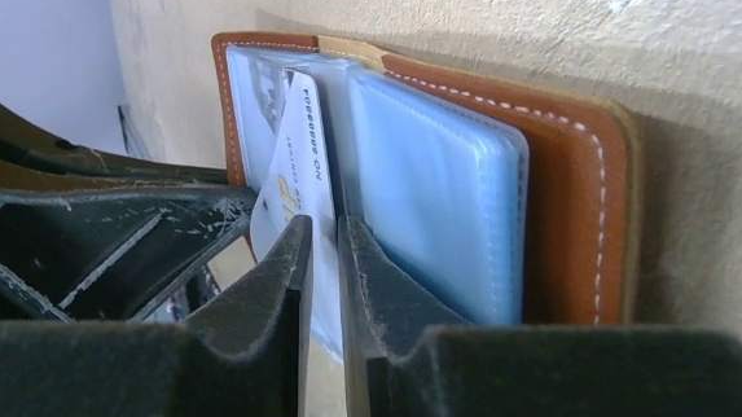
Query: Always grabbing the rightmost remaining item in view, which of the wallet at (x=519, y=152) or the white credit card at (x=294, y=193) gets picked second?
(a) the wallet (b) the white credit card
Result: (b)
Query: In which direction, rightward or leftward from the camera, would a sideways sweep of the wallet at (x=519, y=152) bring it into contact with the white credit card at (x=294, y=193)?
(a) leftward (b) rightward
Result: (a)
